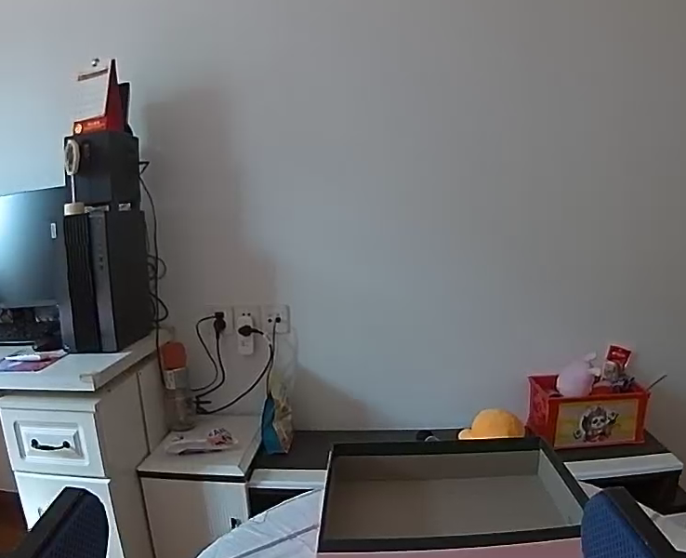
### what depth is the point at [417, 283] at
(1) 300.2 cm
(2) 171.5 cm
2

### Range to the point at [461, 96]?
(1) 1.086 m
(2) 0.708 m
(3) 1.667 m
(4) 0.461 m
3

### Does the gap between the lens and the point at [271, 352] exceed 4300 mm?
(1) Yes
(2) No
2

